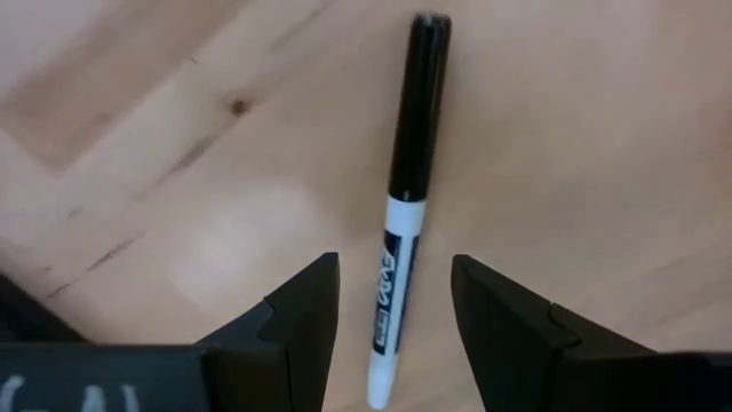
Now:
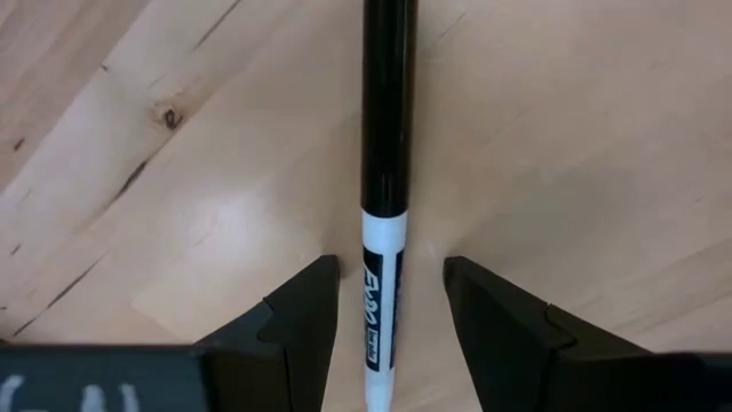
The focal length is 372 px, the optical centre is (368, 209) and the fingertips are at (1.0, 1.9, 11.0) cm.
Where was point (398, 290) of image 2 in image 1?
[411, 274]
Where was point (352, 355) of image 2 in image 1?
[360, 339]
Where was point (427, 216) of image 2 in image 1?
[442, 213]
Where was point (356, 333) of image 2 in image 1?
[366, 316]
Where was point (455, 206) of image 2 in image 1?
[470, 204]
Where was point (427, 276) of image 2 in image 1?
[437, 269]
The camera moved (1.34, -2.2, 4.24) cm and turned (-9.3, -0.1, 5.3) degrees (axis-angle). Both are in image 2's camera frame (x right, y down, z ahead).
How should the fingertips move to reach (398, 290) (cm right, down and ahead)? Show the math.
Match in image 1: (411, 274)
Lens distortion: small
Without the rotation = (411, 274) rotated by (9.3, 0.1, -5.3) degrees = (414, 209)
Disparity in y = 209 - 290 = -81 px
Pixels from centre = 209 - 209 = 0 px
Depth = (focal length × move down - pixels from centre × move ahead) / disparity = (372 × (-2.2) - 0 × 4.24) / (-81) = (-818.4 - 0) / (-81) = -818.4 / (-81) = 10.1 cm
Right of the camera = (x - centre x) × depth / focal length = (398 - 368) × 10.1 / 372 = 0.8 cm
Down from the camera = (y - centre y) × depth / focal length = (290 - 209) × 10.1 / 372 = 2.2 cm
Offset = (right, down, depth) - fingertips = (0.8, 2.2, 10.1) - (1.0, 1.9, 11.0) = (-0.2, 0.3, -0.9) cm
Would the fingertips close on that exact spot? yes
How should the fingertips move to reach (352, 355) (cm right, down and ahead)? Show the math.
Match in image 1: (360, 339)
Lens distortion: small
Without the rotation = (360, 339) rotated by (9.3, 0.1, -5.3) degrees = (370, 275)
Disparity in y = 275 - 355 = -80 px
Pixels from centre = 275 - 209 = 66 px
Depth = (focal length × move down - pixels from centre × move ahead) / disparity = (372 × (-2.2) - 66 × 4.24) / (-80) = (-818.4 - 279.84) / (-80) = -1098.24 / (-80) = 13.7 cm
Right of the camera = (x - centre x) × depth / focal length = (352 - 368) × 13.7 / 372 = -0.6 cm
Down from the camera = (y - centre y) × depth / focal length = (355 - 209) × 13.7 / 372 = 5.4 cm
Offset = (right, down, depth) - fingertips = (-0.6, 5.4, 13.7) - (1.0, 1.9, 11.0) = (-1.6, 3.5, 2.7) cm
Would the fingertips close on that exact spot? no
